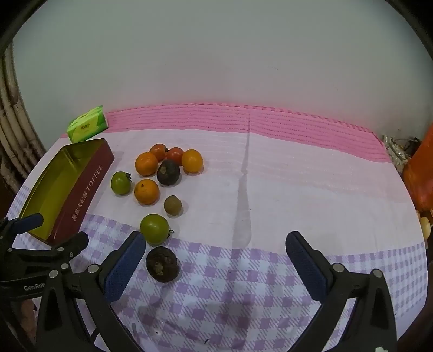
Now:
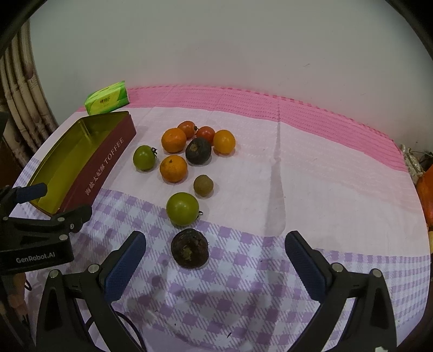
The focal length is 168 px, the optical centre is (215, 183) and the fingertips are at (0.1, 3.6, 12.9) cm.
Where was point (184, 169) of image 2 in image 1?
[155, 192]
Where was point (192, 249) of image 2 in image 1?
[163, 264]
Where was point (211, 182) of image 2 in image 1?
[179, 202]
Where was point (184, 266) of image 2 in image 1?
[159, 280]
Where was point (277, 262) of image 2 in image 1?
[245, 272]
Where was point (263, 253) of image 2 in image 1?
[231, 265]
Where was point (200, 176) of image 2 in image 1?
[169, 197]
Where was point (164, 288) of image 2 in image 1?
[145, 301]
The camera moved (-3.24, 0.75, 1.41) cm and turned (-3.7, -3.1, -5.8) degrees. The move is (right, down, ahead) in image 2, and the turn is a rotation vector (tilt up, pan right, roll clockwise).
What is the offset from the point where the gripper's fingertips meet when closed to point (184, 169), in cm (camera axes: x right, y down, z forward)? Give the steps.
Same point in image 1: (155, 192)
Lens distortion: too large to triangulate
Estimated depth ~ 21.7 cm
Right of the camera = (x - centre x) * depth / focal length = (184 - 215) * 21.7 / 168 = -4.0 cm
Down from the camera = (y - centre y) * depth / focal length = (169 - 183) * 21.7 / 168 = -1.8 cm
From the fingertips = (right, down, depth) - fingertips = (-4.0, -1.8, 21.7) - (0.1, 3.6, 12.9) = (-4.1, -5.4, 8.8) cm
If I closed now, would that point be between the fingertips? no
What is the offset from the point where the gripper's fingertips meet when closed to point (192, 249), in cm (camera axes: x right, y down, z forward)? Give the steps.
Same point in image 1: (163, 264)
Lens distortion: too large to triangulate
Estimated depth ~ 14.7 cm
Right of the camera ~ -2.1 cm
Down from the camera ~ 6.1 cm
From the fingertips = (right, down, depth) - fingertips = (-2.1, 6.1, 14.7) - (0.1, 3.6, 12.9) = (-2.2, 2.5, 1.8) cm
If I closed now, would that point be between the fingertips? no
